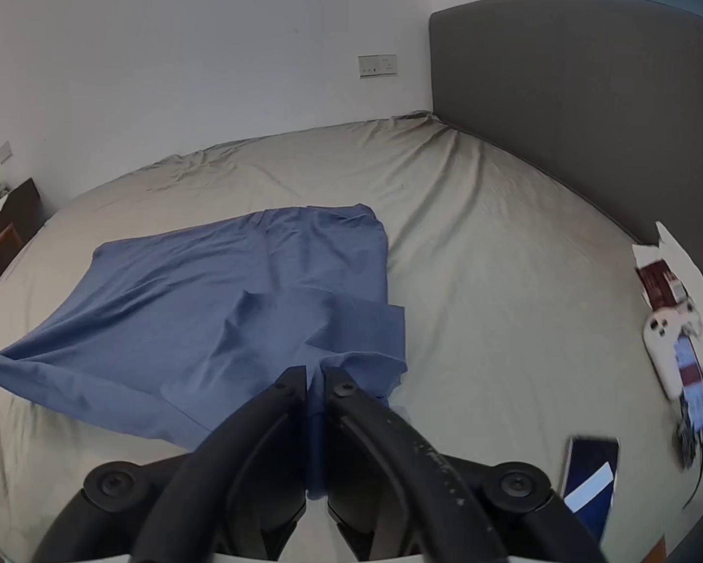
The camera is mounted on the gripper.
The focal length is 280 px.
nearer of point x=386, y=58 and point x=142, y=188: Point x=142, y=188.
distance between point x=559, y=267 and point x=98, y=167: 1756 millimetres.
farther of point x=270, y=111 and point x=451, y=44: Point x=270, y=111.
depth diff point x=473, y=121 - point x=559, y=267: 457 millimetres.
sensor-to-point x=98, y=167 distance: 895 millimetres.
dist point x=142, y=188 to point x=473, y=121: 1250 millimetres.
